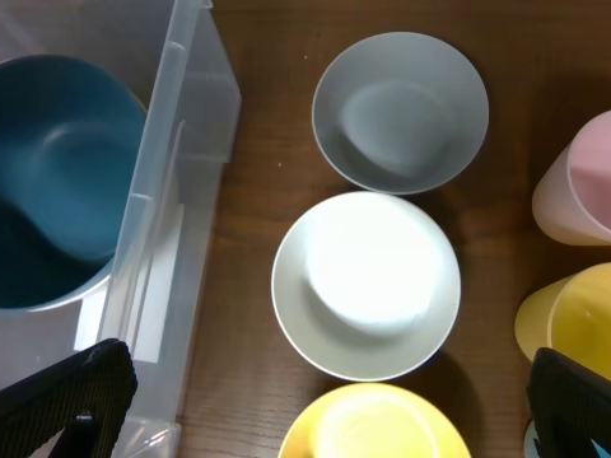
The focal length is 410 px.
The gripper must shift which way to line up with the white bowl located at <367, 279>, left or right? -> right
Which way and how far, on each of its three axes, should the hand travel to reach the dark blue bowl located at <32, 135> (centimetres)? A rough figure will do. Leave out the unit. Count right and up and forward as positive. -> -22, 1, 23
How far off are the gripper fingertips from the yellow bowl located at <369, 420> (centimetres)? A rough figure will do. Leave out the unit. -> 22
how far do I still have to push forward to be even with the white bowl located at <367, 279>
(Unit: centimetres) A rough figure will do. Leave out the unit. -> 19
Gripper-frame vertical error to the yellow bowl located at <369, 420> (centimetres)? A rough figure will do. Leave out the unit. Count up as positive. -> -17
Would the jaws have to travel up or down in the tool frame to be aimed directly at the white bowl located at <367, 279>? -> down
